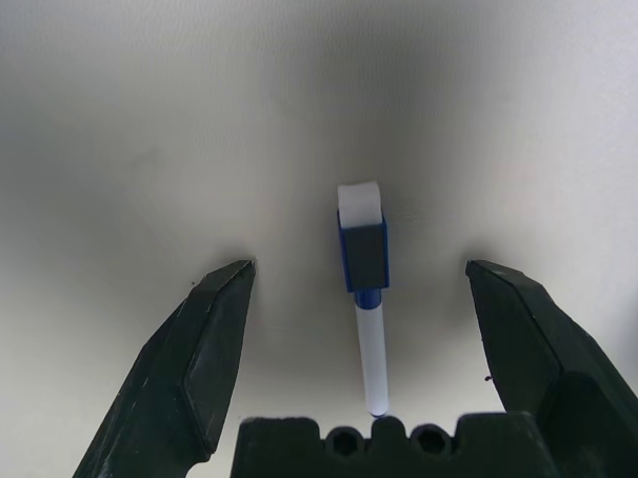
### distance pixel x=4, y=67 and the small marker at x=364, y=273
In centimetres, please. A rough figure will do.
10 centimeters

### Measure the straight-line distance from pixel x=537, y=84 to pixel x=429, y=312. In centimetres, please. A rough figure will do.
7 centimeters

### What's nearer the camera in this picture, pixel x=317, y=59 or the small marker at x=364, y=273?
pixel x=317, y=59

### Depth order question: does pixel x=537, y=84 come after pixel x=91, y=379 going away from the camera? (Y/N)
N

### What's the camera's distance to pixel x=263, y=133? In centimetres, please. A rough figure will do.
10 centimeters

